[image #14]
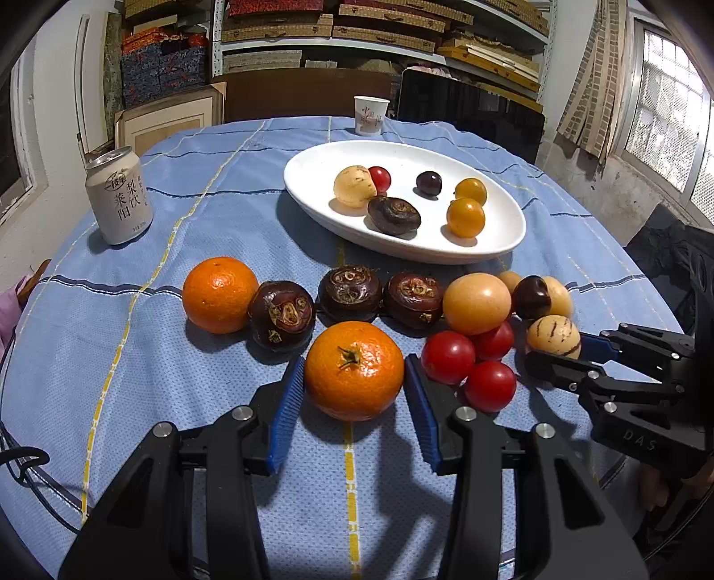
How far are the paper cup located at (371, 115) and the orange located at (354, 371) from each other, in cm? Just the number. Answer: 52.9
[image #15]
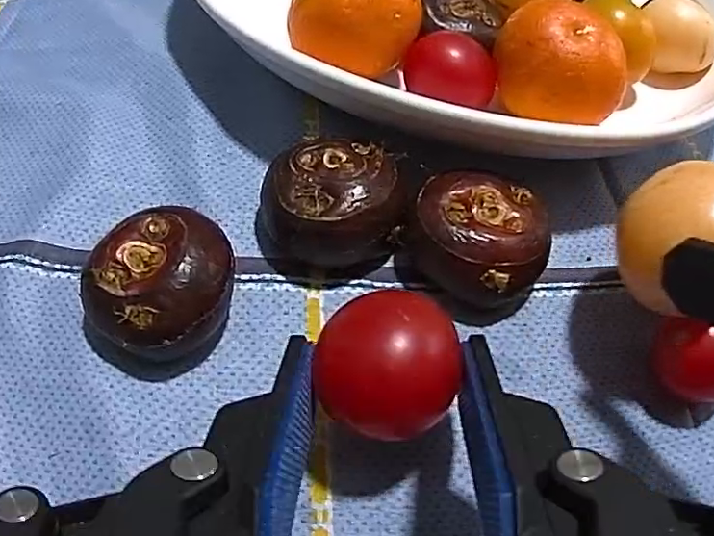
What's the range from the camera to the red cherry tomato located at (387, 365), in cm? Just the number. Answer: 10.6
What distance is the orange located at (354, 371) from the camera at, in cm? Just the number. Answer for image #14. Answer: 10.4
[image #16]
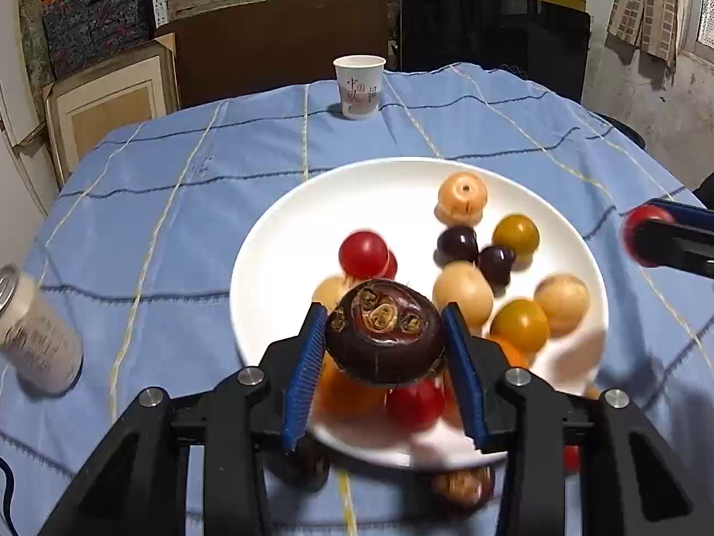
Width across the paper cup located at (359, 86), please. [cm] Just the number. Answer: 6.2
